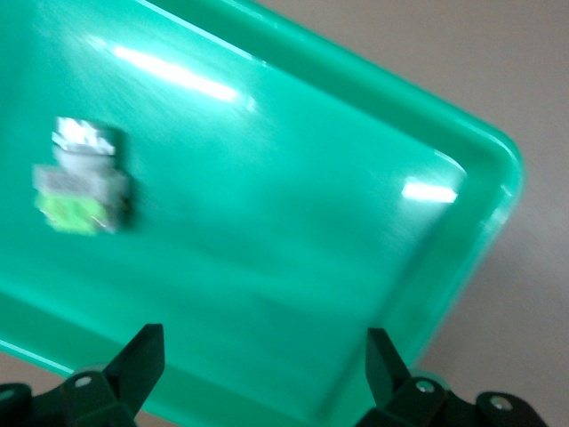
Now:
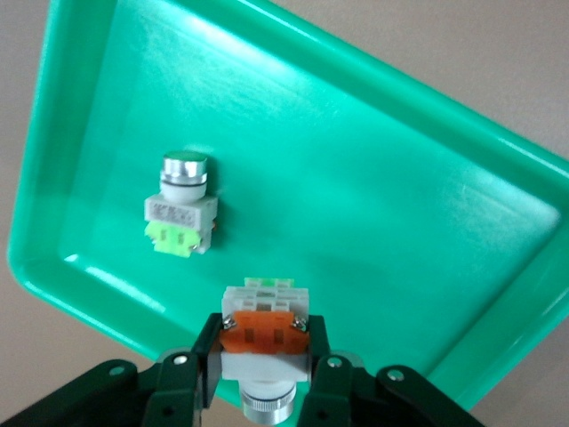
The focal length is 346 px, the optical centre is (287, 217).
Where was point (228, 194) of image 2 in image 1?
[140, 169]
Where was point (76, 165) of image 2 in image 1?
out of view
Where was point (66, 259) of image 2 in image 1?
out of view
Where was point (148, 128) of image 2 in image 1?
[45, 97]
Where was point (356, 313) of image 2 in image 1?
[281, 289]
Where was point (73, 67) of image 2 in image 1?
out of view
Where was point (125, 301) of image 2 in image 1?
[18, 303]
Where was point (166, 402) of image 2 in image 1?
on the gripper
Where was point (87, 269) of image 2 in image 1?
out of view
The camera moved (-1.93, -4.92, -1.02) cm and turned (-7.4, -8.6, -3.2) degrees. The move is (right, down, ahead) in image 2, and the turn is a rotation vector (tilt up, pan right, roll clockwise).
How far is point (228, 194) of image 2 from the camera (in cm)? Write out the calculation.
Same point in image 1: (140, 169)
Lens distortion: small
Corrected for the turn = (140, 169) rotated by (7.4, 8.6, 3.2) degrees = (199, 119)
Shift in y = 119 − 194 = -75 px
Pixels from centre = 119 − 217 = -98 px
Depth = (focal length × move down − pixels from centre × move ahead) / shift = (346 × (-4.92) − (-98) × (-1.02)) / (-75) = (-1702.32 − 99.96) / (-75) = -1802.28 / (-75) = 24.0 cm
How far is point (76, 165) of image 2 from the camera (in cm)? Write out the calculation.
Same point in image 1: out of view, so can't triangulate
Estimated depth ≈ 24.3 cm
